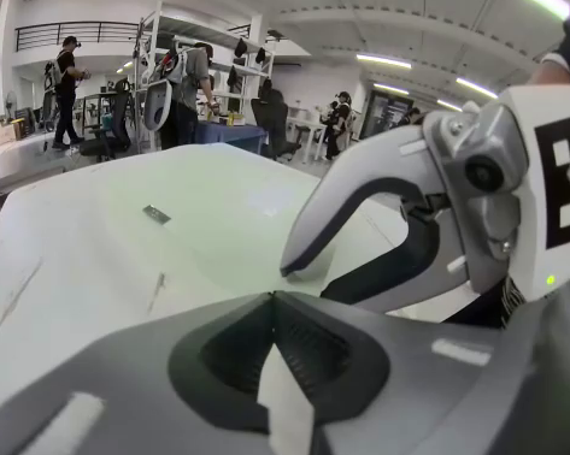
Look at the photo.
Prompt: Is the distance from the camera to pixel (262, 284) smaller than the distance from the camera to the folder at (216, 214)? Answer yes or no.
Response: yes

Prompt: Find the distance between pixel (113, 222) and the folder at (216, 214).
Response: Somewhere around 16.3 cm.

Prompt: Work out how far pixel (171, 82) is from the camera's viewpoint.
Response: It's 110.1 cm away.

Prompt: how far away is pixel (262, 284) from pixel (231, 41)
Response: They're about 318.9 cm apart.

